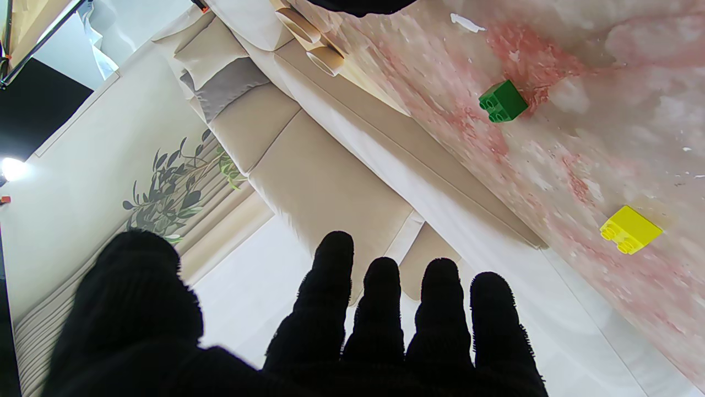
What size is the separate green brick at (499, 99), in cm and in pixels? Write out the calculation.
True size: about 3.5 cm
Opposite edges: (490, 87), (514, 118)
Apparent size = sqrt((514 - 490)^2 + (118 - 87)^2) = 39 px
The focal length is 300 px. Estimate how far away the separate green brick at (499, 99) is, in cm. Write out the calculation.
Distance = focal length * true size / apparent size = 300 * 3.5 / 39 = 26.9 cm
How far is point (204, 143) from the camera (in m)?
0.751
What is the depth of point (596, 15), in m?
0.159
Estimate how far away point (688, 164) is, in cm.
17.5
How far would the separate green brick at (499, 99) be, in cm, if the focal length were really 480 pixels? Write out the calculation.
Distance = focal length * true size / apparent size = 480 * 3.5 / 39 = 43.1 cm
